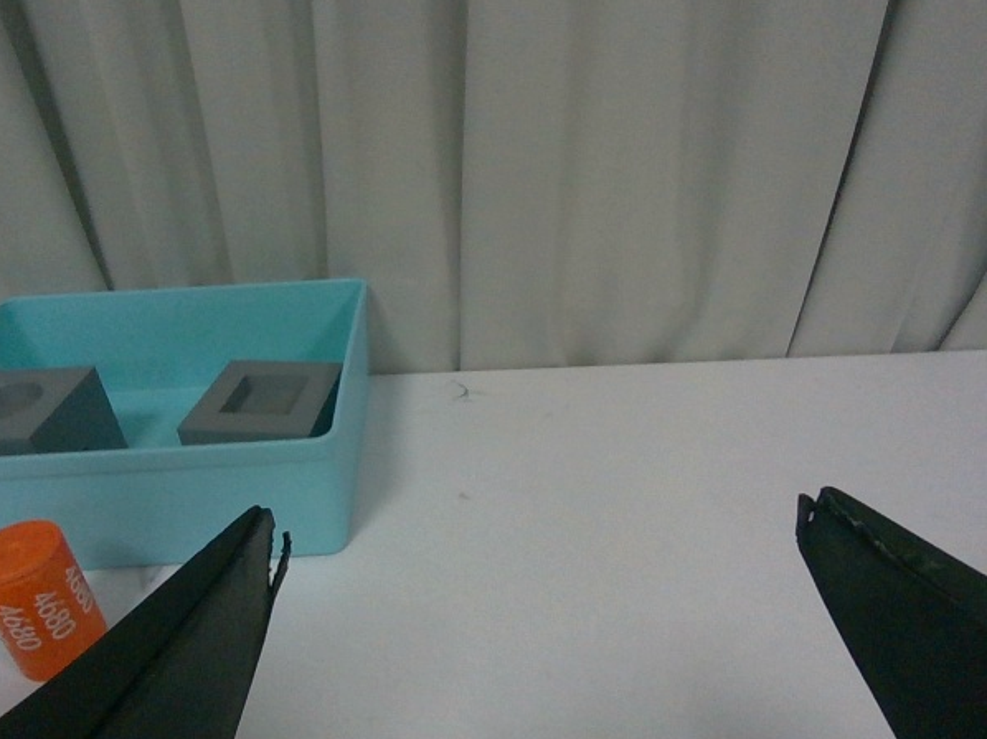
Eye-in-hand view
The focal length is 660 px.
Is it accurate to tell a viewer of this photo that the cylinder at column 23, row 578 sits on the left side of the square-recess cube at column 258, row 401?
Yes
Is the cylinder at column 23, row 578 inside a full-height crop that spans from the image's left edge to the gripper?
Yes
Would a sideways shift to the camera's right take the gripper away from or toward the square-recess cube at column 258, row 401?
Away from
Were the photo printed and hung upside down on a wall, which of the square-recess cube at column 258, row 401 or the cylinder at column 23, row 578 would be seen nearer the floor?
The square-recess cube
